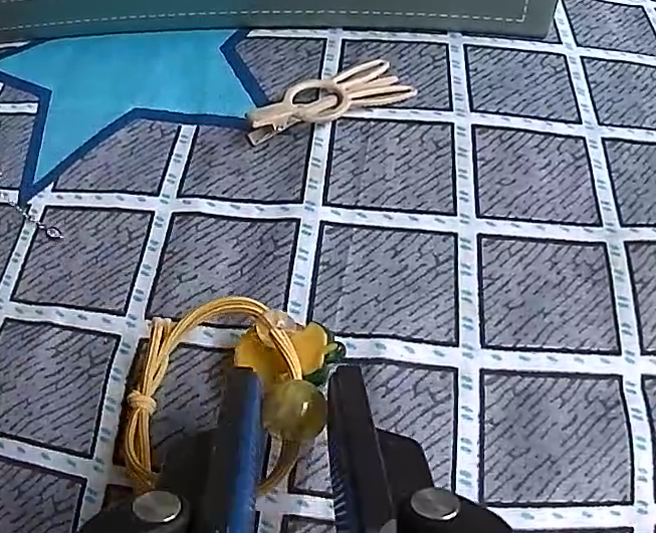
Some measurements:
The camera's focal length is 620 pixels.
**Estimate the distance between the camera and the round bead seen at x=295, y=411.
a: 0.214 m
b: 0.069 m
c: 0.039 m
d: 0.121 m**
d

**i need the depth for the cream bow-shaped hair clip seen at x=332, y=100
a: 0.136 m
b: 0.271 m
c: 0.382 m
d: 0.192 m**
d

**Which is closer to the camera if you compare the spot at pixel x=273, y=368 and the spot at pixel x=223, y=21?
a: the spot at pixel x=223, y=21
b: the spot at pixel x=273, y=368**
b

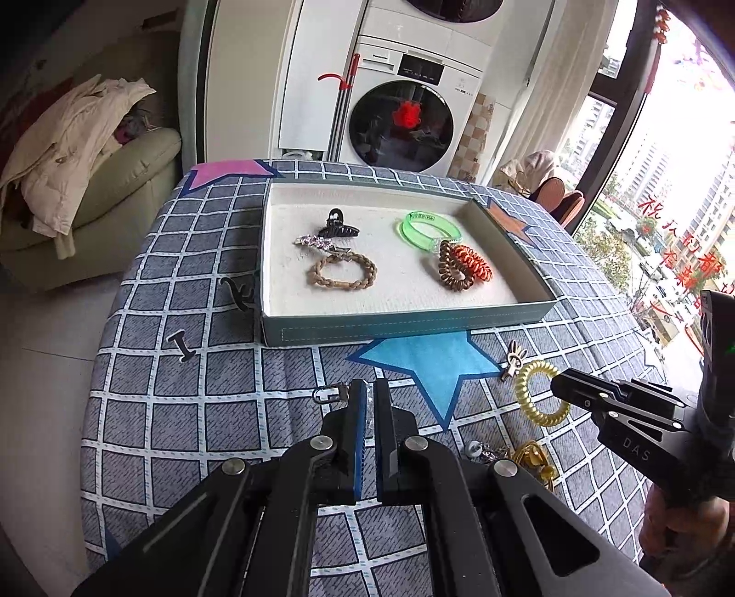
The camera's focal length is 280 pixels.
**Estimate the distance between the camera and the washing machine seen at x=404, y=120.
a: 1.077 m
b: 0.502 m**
a

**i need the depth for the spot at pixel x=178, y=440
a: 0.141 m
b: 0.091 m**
a

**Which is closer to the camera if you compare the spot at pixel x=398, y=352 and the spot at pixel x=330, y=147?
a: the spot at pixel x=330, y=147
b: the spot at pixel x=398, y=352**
b

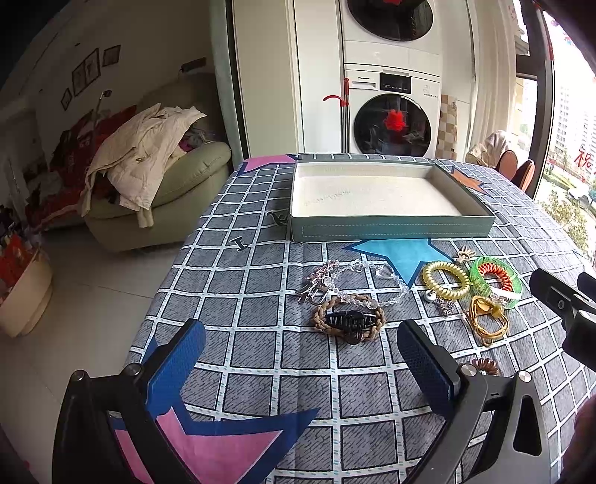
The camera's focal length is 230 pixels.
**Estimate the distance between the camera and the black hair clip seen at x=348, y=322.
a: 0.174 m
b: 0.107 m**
a

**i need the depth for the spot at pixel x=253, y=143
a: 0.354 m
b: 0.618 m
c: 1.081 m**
c

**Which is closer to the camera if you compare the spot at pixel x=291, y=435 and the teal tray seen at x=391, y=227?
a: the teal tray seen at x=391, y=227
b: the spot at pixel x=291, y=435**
b

